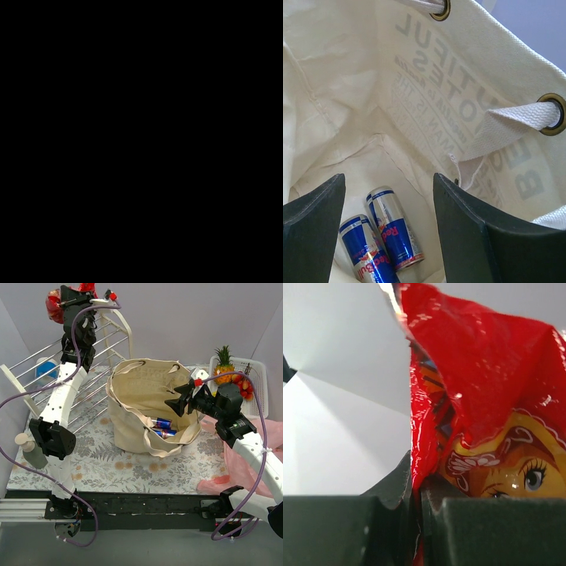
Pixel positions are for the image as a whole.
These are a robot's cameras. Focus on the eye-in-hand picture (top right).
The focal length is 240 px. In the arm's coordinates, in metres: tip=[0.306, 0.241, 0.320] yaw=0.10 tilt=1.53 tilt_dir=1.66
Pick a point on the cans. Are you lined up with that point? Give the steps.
Cans: at (381, 240)
Spot straight below the gripper: (373, 267)
Offset right in the image ~ 0.012 m
Offset up in the image ~ 0.044 m
Image right, in the arm's axes = (cos(yaw), sin(yaw)) = (cos(0.10), sin(0.10)) = (0.995, 0.100)
Image up, in the arm's axes = (-sin(yaw), cos(yaw)) = (-0.100, 0.995)
Move = offset right * image right + offset up * image up = 0.012 * (0.995, 0.100) + 0.044 * (-0.100, 0.995) = (0.008, 0.045) m
New position = tip + move = (0.306, 0.241) + (0.008, 0.045) = (0.314, 0.286) m
Distance to move = sqrt(0.008**2 + 0.045**2) = 0.046 m
Lined up (within 0.02 m)? 0.046 >= 0.02, so no
